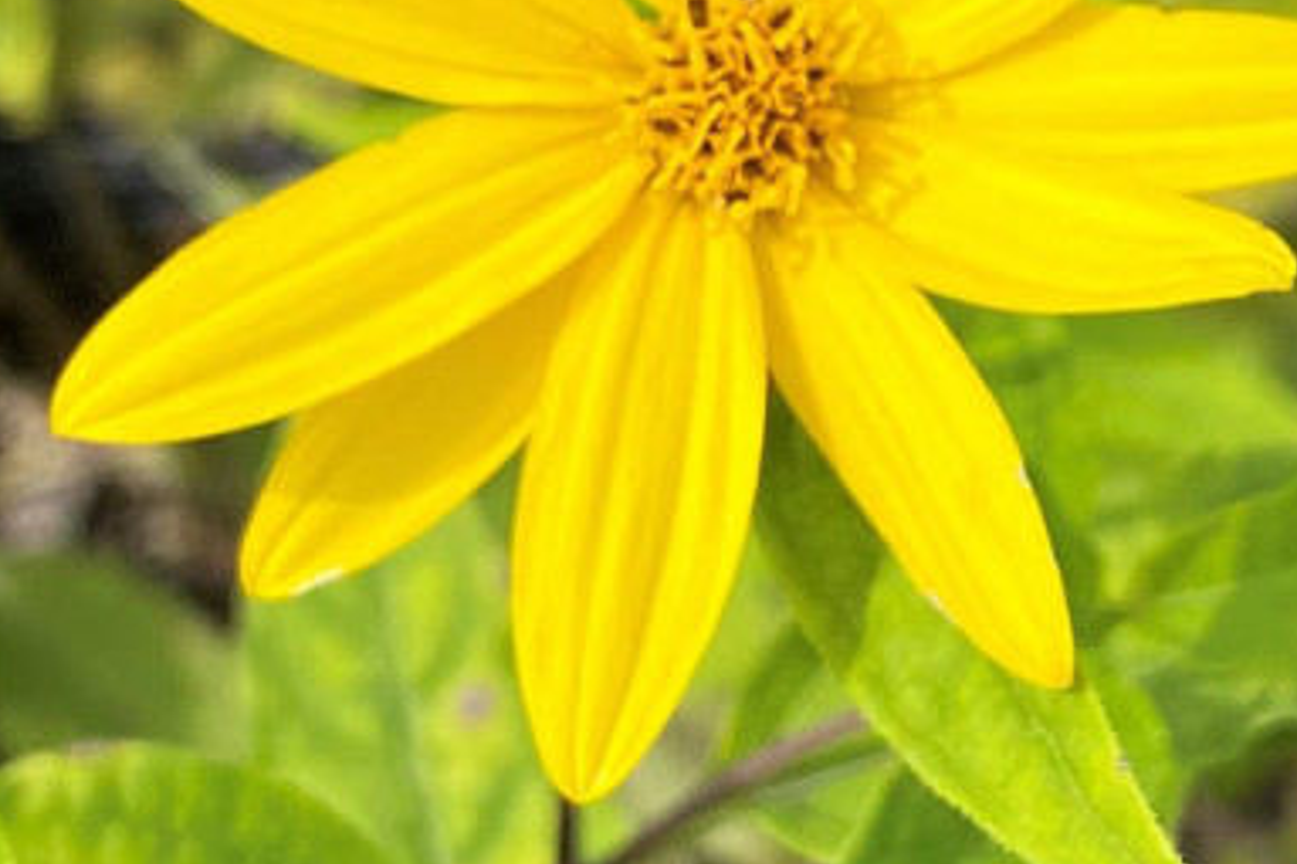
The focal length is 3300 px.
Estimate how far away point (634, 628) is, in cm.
16.1
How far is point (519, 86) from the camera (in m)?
0.169
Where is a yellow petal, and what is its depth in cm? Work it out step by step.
Location: (634, 489)
Endpoints: (580, 801), (689, 204)
Size in pixels = √((689 − 580)² + (801 − 204)²) = 607 px
Actual size ≈ 3.0 cm
Depth = focal length × actual size ÷ size in pixels = 3300 × 3.0 ÷ 607 = 16.3 cm
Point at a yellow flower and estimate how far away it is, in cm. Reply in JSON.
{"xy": [689, 133], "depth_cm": 17.3}
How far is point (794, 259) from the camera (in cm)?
17.4
